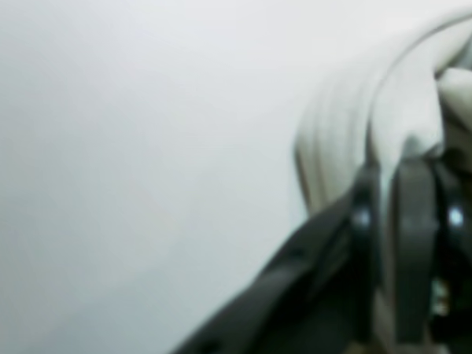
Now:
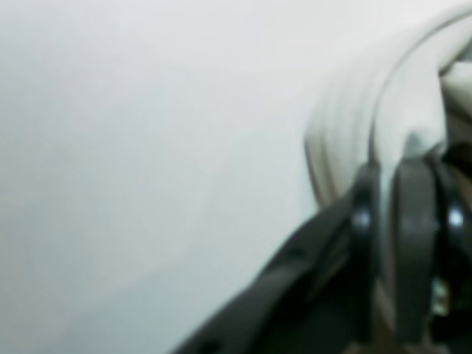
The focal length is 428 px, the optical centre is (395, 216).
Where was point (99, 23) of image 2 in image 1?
[174, 74]
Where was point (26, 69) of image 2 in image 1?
[110, 114]
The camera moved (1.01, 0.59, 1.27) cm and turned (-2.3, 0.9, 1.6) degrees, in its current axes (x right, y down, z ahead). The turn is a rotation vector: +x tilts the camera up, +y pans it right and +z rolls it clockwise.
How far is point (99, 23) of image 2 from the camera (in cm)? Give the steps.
Same point in image 1: (174, 74)
Lens distortion: small
Corrected for the turn = (174, 74) rotated by (2.3, -0.9, -1.6) degrees = (158, 60)
Parallax in x = 158 - 99 = 59 px
Pixels from centre = 158 - 395 = -237 px
Depth = (focal length × move right - pixels from centre × move ahead) / parallax = (428 × 1.01 - (-237) × 1.27) / 59 = (432.28 - (-300.99)) / 59 = 733.27 / 59 = 12.4 cm
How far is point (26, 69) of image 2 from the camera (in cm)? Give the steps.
Same point in image 1: (110, 114)
Lens distortion: too large to triangulate
Depth ≈ 11.4 cm
